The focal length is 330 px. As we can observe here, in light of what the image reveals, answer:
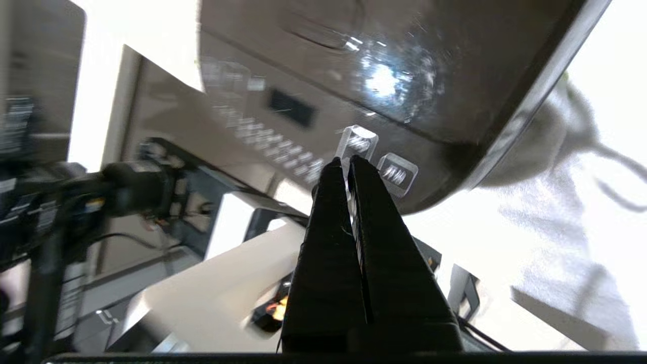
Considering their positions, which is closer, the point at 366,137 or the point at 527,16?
the point at 527,16

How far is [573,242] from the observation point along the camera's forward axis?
1.035 feet

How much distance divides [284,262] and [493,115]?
0.964ft

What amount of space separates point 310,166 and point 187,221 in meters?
0.42

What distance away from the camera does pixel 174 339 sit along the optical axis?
237 mm

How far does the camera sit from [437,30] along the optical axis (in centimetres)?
16.7

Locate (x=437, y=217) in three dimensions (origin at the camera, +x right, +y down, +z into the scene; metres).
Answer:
(0.126, 0.039, 0.374)

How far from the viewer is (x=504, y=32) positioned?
153mm

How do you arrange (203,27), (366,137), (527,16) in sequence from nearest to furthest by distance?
1. (527,16)
2. (366,137)
3. (203,27)

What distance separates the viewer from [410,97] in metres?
0.18

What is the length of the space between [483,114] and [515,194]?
20.6 centimetres

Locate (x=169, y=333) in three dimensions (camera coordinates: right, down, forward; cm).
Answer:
(-11.6, 11.0, 24.0)

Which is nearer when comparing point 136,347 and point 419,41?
point 419,41

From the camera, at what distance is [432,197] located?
0.19 metres

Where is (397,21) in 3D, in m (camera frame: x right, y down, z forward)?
(0.038, -0.088, 0.177)

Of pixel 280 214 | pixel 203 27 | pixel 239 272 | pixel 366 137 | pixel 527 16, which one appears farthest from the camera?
pixel 280 214

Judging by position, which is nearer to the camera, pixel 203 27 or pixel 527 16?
pixel 527 16

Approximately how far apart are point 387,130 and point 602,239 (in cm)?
25.8

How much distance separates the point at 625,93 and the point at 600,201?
9.5 centimetres

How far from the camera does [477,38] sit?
0.16 m

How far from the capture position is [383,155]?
0.20 meters

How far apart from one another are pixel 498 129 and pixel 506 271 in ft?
0.80

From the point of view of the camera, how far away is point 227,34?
0.807 ft
